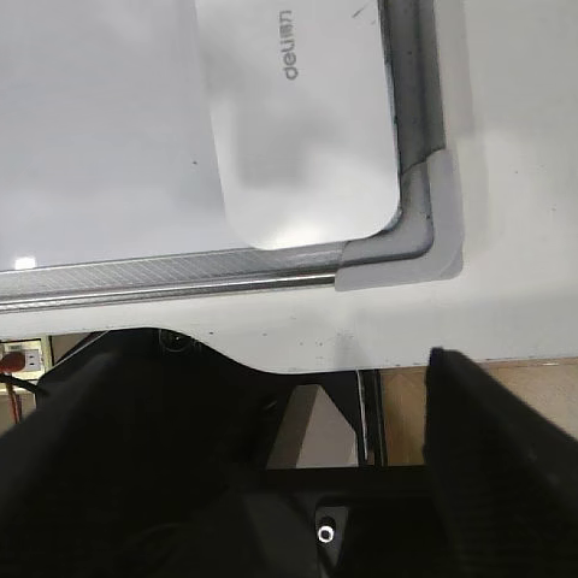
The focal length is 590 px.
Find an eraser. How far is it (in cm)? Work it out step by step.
Position in the image: (295, 121)
Opposite edges: (213, 128), (392, 104)
Apparent size = sqrt((392 - 213)^2 + (128 - 104)^2) = 181 px
Real size ≈ 6.1 cm
Distance = focal length * real size / apparent size = 590 * 6.1 / 181 = 19.9 cm
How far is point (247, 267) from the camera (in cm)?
23.6
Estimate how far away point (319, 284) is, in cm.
22.8
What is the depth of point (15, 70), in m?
0.25
